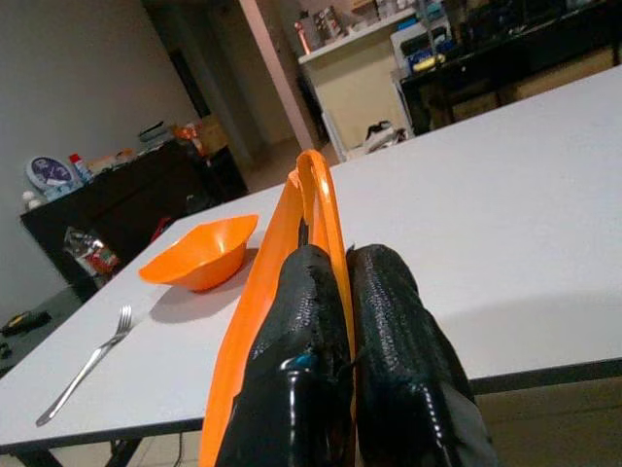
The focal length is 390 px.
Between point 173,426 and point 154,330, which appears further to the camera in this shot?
point 154,330

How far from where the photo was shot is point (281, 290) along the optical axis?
0.249 feet

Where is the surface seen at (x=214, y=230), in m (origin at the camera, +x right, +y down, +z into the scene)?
(-0.155, -0.002, 0.630)

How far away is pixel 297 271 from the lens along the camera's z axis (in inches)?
3.04

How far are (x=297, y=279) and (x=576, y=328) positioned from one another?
10.09 inches

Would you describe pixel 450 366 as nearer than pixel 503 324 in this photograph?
Yes

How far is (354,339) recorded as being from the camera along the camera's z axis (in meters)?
0.072

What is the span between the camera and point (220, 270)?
518mm

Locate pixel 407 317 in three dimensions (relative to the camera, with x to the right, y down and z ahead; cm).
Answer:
(1.6, 1.5, 6.7)

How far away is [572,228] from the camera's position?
13.67 inches

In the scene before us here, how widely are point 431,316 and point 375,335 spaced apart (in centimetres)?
1.2

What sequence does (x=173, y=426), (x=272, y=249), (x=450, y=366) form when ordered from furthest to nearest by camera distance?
(x=173, y=426) > (x=272, y=249) > (x=450, y=366)

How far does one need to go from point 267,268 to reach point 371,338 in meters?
0.174

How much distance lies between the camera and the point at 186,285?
518mm

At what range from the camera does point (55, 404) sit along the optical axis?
44.5 cm

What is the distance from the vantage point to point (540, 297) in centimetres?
29.1

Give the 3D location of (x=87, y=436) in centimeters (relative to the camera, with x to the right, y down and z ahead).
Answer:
(-21.5, 19.7, 37.9)

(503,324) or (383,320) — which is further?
(503,324)

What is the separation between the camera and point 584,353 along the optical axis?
0.238 meters

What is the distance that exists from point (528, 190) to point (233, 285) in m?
0.374

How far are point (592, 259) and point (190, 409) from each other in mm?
351

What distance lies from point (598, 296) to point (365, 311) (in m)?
0.274

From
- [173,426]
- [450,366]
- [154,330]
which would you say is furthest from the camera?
[154,330]
